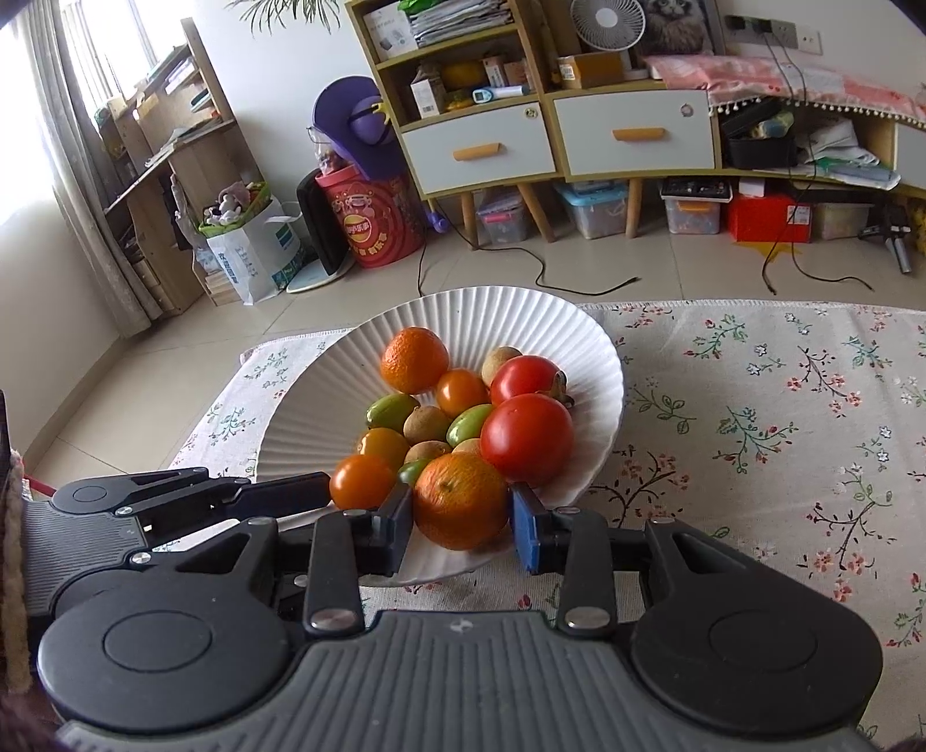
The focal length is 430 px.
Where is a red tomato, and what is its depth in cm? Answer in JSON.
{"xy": [525, 437], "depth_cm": 16.6}
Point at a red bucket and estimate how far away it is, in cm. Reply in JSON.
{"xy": [377, 212], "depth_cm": 118.8}
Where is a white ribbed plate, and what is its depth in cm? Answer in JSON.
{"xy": [316, 427], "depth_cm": 26.0}
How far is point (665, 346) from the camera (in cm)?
25.1
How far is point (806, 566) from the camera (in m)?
0.133
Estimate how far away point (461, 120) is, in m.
0.874
